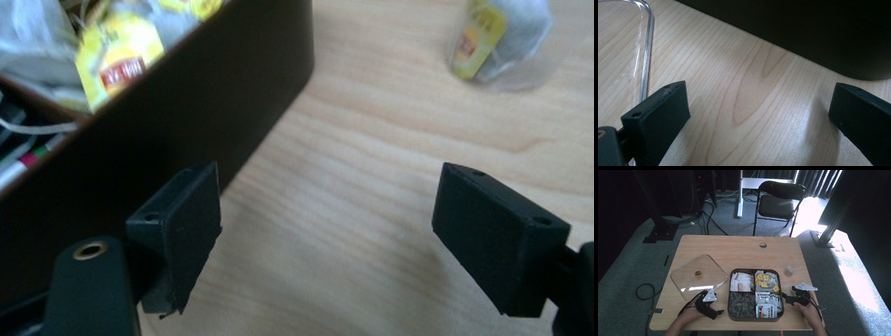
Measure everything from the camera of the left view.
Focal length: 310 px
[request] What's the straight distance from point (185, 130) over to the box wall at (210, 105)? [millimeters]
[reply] 12 millimeters
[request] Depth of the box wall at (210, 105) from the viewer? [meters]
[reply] 0.100 meters
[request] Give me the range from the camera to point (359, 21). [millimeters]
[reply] 185 millimeters
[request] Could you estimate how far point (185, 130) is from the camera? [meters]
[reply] 0.094 meters
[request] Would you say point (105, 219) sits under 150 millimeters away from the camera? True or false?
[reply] true
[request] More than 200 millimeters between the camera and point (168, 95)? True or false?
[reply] false
